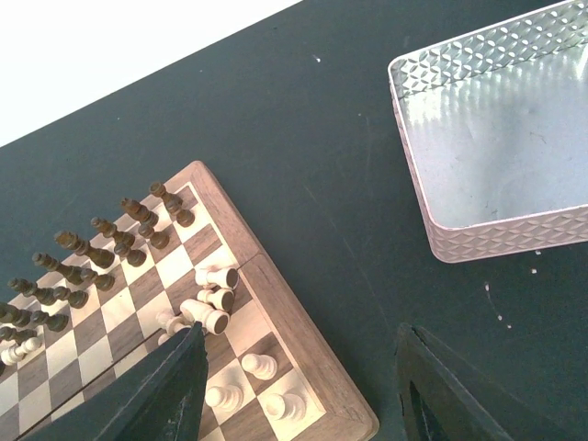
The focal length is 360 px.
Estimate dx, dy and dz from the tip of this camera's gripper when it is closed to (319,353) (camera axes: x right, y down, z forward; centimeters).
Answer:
(1.6, 5.1, 13.4)

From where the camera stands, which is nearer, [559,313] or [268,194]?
[559,313]

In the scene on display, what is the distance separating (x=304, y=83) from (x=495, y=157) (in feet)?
0.727

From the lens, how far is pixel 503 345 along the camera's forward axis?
8.55 inches

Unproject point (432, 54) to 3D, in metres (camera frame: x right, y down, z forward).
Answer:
(0.120, -0.141, 0.301)

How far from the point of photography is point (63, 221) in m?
0.439

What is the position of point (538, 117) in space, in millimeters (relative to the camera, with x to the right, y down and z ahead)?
(197, -83, 281)

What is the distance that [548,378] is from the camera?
0.202 metres

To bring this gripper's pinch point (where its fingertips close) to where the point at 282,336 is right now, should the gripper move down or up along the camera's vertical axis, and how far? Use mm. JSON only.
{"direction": "down", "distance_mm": 45}

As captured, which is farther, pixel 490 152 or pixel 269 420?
pixel 490 152

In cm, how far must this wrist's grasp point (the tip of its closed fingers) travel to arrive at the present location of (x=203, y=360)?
2.6

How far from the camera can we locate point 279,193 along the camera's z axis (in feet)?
1.112

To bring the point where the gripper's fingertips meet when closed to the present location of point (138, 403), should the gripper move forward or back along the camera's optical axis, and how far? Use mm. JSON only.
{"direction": "back", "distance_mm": 38}

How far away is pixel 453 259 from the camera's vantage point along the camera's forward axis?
24.7 cm

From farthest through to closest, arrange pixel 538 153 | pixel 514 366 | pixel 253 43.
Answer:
pixel 253 43
pixel 538 153
pixel 514 366

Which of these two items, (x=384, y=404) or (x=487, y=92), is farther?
(x=487, y=92)

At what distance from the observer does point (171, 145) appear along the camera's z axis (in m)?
0.436

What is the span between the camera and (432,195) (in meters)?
0.279

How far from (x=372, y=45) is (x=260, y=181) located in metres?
0.203

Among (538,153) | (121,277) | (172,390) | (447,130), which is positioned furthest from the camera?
(121,277)

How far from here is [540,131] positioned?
27.4 centimetres

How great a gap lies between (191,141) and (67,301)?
21.4 centimetres

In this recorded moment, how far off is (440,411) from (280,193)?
0.280 meters

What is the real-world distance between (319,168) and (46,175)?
1.367ft

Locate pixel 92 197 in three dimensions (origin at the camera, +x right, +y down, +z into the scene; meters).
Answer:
(-0.246, -0.030, 0.443)

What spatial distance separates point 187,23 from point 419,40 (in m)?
0.348

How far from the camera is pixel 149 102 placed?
508mm
